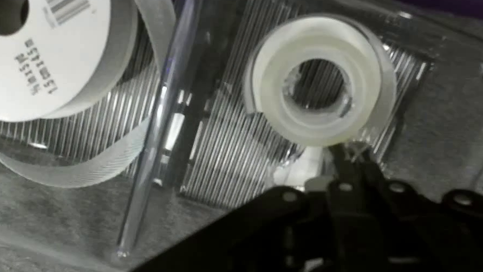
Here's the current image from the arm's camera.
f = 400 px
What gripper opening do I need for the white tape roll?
6.5cm

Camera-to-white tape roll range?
16.1cm

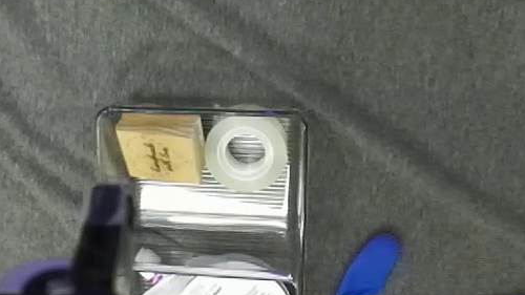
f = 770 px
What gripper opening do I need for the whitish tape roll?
5.3cm

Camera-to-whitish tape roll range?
50.6cm

